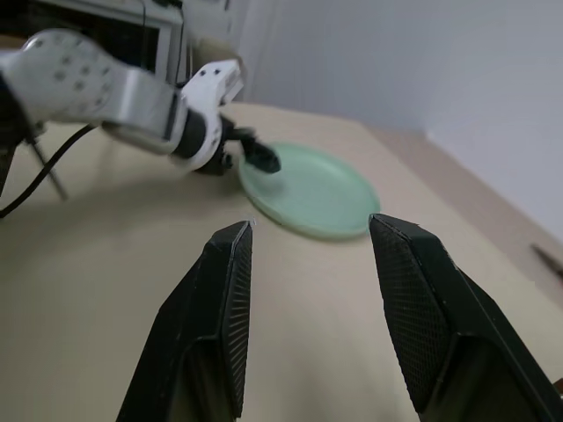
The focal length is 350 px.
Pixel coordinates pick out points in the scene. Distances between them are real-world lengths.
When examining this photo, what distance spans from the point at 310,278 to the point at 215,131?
0.17 metres

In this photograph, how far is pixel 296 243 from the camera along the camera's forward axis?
1.207 feet

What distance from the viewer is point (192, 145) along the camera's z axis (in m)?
0.31

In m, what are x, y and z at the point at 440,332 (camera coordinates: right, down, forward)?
(0.029, 0.022, 0.061)

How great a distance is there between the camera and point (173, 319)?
0.207ft

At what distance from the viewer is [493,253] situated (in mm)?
476

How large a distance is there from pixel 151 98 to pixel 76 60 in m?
0.06

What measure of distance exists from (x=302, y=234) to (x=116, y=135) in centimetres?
21.0

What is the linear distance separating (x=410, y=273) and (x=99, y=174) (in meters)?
0.36

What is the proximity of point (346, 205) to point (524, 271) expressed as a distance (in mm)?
260

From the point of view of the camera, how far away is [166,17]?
1.06 meters

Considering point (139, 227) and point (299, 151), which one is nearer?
point (139, 227)

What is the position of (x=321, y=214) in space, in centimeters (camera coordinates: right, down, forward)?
(5.4, 0.5, 42.3)

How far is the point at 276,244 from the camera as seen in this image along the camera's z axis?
0.36 m

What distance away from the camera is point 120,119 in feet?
0.83

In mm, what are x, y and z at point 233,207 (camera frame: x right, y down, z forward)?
(-48, -4, 385)

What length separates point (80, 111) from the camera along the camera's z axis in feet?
0.77

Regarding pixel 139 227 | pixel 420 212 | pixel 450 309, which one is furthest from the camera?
pixel 420 212

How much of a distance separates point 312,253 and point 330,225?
6.0cm

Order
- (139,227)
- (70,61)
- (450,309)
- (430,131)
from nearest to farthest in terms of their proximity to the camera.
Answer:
1. (450,309)
2. (70,61)
3. (139,227)
4. (430,131)

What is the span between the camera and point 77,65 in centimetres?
22.6

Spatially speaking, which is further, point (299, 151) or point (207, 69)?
point (299, 151)

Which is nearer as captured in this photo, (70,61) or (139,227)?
(70,61)
